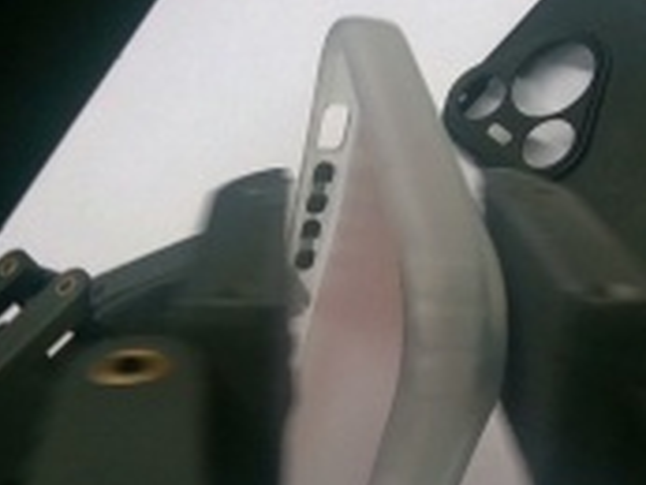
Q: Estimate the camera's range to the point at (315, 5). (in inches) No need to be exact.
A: 15 in
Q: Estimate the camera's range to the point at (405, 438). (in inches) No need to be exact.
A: 4 in
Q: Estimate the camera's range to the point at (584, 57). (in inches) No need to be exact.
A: 11 in
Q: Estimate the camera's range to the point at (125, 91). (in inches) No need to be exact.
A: 19 in
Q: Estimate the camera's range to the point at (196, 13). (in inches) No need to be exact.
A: 18 in
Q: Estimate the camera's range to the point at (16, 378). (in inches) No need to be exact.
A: 6 in
